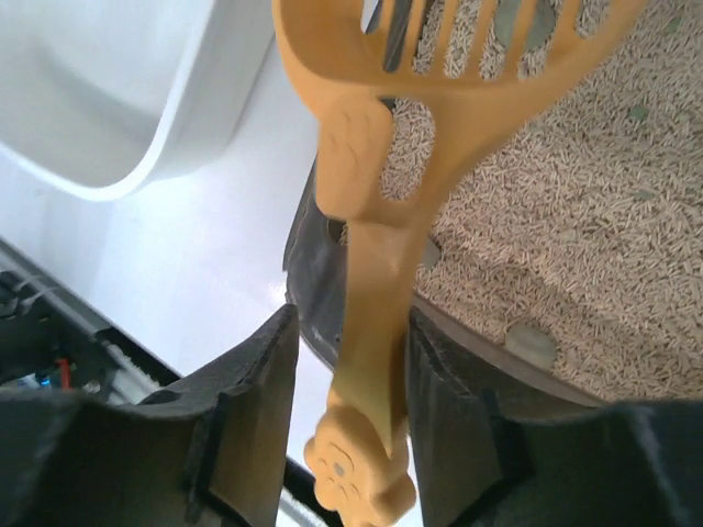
[INFO] foreground pick, pixel (131,416) vs pixel (260,89): pixel (131,416)
[INFO] lens-to-pixel (662,302) distance: 22 cm
[INFO] pixel (317,400)–pixel (91,144) distance: 30 cm
[INFO] d(pixel (1,346), pixel (260,89)): 36 cm
[INFO] viewer distance to pixel (317,400): 34 cm
[INFO] pixel (91,144) distance from viewpoint: 38 cm
[INFO] farther from lens, pixel (366,170) or pixel (1,346): pixel (1,346)
[INFO] 3D dist pixel (131,416) to pixel (366,170): 7 cm
